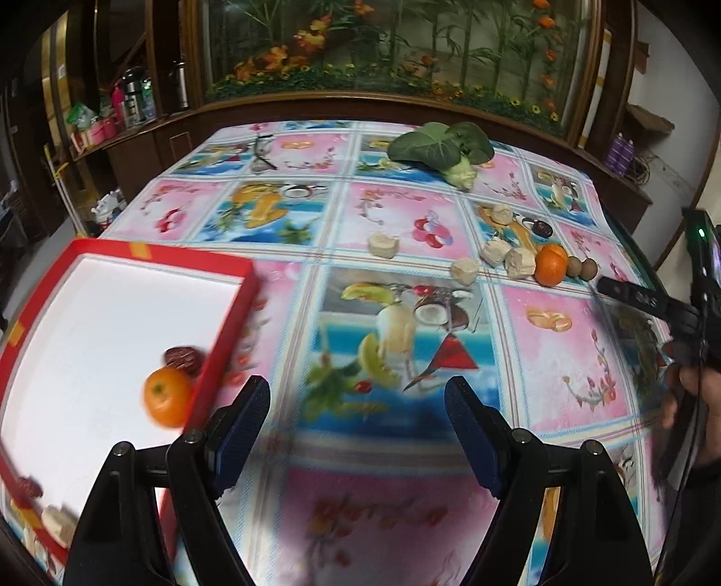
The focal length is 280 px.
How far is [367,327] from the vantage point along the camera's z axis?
0.178 m

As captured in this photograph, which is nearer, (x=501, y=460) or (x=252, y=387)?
(x=501, y=460)

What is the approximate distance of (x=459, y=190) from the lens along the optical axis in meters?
0.309

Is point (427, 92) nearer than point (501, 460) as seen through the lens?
No

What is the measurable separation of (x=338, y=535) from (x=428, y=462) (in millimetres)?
61

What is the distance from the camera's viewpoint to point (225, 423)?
7.8 cm

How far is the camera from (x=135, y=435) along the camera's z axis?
0.364 ft

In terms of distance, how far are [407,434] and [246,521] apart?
98mm

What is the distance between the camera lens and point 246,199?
0.895 feet

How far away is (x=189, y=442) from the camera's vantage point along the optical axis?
65mm

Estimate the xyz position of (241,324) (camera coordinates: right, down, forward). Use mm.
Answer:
(-75, 12, 169)

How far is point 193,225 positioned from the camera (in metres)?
0.245

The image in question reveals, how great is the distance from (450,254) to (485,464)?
0.187 metres

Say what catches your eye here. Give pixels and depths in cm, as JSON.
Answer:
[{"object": "red date", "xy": [182, 358], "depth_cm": 13.7}, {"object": "leafy green vegetable", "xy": [439, 147], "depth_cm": 29.2}, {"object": "red-rimmed white tray", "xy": [235, 315], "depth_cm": 15.6}]

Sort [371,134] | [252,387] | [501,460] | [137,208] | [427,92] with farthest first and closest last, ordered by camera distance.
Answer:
[427,92] → [371,134] → [137,208] → [252,387] → [501,460]

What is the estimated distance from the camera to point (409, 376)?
15.8cm

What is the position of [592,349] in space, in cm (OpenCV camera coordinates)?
(19.9, 3.7, 17.1)

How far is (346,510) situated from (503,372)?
125 mm
